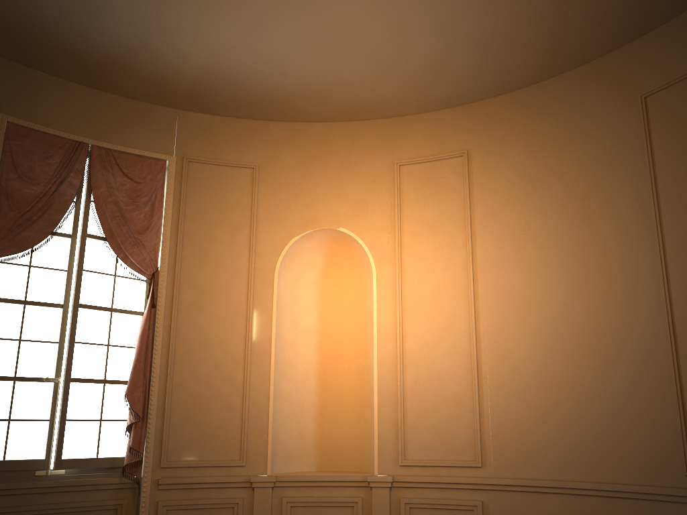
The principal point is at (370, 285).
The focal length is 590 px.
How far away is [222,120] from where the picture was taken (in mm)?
5820

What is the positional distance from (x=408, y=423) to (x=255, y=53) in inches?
132

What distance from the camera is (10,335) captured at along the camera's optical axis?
4781 millimetres

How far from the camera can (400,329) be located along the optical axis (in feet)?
17.6

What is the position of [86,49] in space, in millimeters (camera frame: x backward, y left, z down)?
(-4804, 2294, -1899)

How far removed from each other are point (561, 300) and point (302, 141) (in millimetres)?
2928

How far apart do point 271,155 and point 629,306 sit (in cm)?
353

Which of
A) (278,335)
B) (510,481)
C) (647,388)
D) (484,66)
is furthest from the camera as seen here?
(278,335)

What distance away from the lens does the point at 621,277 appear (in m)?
4.50

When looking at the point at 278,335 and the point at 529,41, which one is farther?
the point at 278,335

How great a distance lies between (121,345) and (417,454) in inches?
108

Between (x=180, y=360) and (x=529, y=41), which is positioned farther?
(x=180, y=360)

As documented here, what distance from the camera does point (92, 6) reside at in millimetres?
4310

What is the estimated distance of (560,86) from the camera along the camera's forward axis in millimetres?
5140

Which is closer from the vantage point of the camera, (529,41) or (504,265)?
(529,41)

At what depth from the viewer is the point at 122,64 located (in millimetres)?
4992

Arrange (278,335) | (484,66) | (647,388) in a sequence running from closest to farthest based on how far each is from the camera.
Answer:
(647,388) < (484,66) < (278,335)

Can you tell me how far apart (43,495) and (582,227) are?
478cm

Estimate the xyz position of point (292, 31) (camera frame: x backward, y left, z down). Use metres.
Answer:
(-4.60, 0.60, -1.96)

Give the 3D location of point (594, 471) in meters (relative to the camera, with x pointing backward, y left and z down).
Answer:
(-4.40, -1.65, 1.38)

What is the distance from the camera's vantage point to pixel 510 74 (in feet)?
16.9

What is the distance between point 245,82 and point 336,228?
5.04 ft

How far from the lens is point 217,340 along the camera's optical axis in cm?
533
